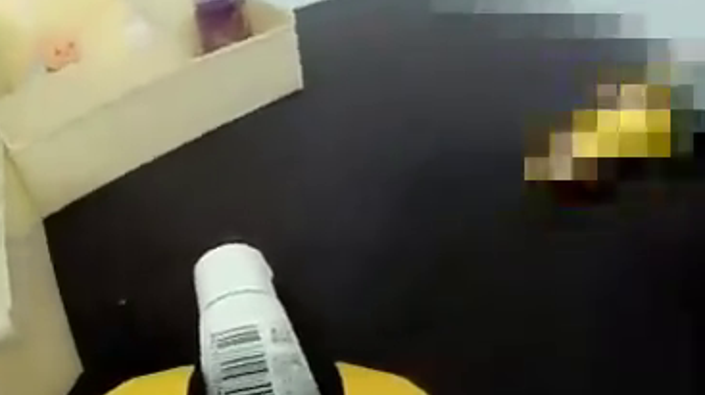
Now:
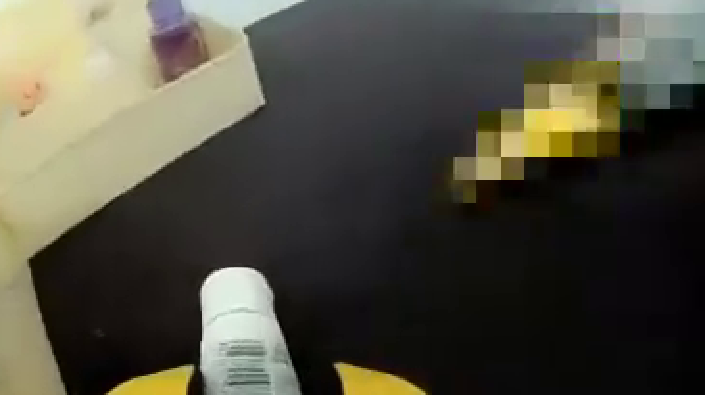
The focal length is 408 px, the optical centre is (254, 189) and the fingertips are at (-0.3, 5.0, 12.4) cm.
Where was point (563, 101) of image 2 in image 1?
[635, 103]
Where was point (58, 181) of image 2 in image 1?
[85, 140]
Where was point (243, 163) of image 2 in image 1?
[274, 146]
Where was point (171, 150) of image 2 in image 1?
[205, 123]
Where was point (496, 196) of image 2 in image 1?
[547, 199]
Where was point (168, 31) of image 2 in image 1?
[214, 1]
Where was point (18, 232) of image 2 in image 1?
[34, 191]
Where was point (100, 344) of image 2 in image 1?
[122, 311]
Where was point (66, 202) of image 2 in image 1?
[94, 162]
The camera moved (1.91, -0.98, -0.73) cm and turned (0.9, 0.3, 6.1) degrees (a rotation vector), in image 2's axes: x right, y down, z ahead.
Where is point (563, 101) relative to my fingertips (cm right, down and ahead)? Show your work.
Same point in image 1: (635, 103)
Lens distortion: too large to triangulate
Depth ≈ 9.4 cm
Right of the camera ≈ 9.2 cm
Down from the camera ≈ -2.6 cm
Offset = (right, down, depth) - fingertips = (9.2, -2.6, 9.4) - (-0.3, 5.0, 12.4) = (9.5, -7.6, -3.0) cm
Would closing now pinch that exact spot? no
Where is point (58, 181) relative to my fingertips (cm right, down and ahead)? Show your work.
Same point in image 1: (85, 140)
Lens distortion: too large to triangulate
Depth ≈ 24.6 cm
Right of the camera ≈ -12.9 cm
Down from the camera ≈ -0.5 cm
Offset = (right, down, depth) - fingertips = (-12.9, -0.5, 24.6) - (-0.3, 5.0, 12.4) = (-12.6, -5.5, 12.2) cm
Would closing now pinch that exact spot? no
